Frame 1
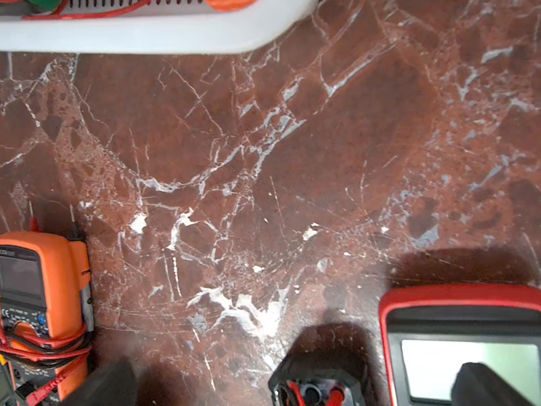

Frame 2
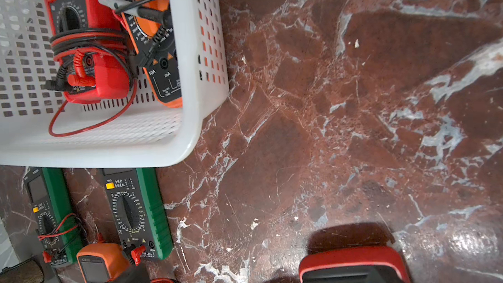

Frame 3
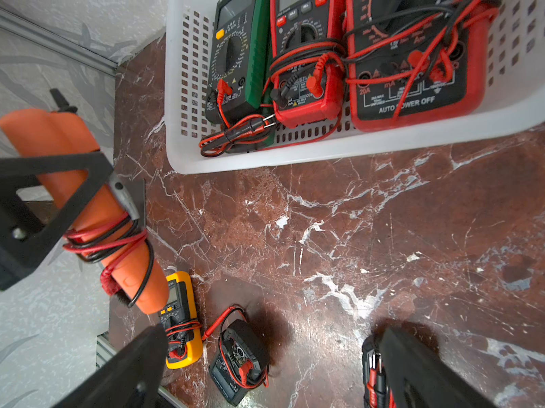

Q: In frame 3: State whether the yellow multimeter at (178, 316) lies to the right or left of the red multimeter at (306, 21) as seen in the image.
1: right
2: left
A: 2: left
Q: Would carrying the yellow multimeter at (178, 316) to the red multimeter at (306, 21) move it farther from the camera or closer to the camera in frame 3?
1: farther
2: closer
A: 2: closer
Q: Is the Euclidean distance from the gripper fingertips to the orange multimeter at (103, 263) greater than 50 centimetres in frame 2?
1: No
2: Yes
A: 1: No
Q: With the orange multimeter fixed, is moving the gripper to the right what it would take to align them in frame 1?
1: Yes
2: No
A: 2: No
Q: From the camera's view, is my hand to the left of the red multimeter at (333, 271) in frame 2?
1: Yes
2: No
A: 1: Yes
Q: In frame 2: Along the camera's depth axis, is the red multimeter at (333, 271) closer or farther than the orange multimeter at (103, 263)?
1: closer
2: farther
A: 1: closer
